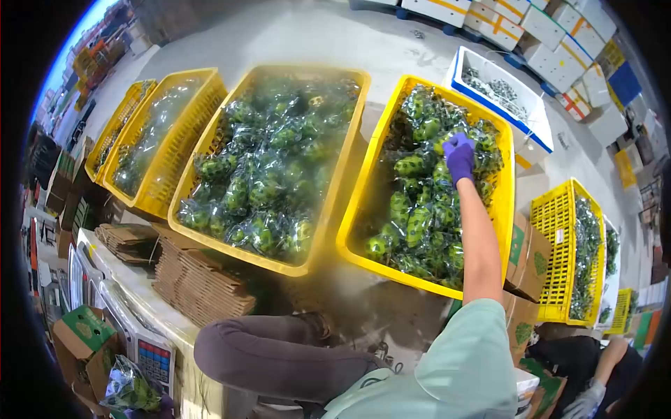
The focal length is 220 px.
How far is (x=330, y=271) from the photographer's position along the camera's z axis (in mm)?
650

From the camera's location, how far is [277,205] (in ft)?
1.640

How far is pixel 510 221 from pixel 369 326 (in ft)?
1.763

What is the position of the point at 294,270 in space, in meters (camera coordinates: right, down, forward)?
(-0.105, 0.108, 0.392)

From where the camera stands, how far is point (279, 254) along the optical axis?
48.2 cm

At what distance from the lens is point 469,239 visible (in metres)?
0.327

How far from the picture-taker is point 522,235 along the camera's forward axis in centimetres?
57.0

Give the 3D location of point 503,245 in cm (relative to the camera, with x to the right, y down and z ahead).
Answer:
(39.0, 7.9, 43.5)

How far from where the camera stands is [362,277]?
66.4 cm

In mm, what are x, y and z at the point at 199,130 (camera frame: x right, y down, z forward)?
(-542, -303, 596)

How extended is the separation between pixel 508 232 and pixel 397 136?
0.448m

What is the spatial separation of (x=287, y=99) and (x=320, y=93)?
0.114 meters

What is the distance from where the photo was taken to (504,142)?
1.801 feet

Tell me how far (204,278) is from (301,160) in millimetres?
387

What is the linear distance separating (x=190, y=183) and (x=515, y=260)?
1009 millimetres

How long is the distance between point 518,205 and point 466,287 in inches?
51.26

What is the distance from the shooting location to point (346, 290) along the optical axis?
64.6 centimetres

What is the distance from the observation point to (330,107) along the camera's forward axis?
593mm
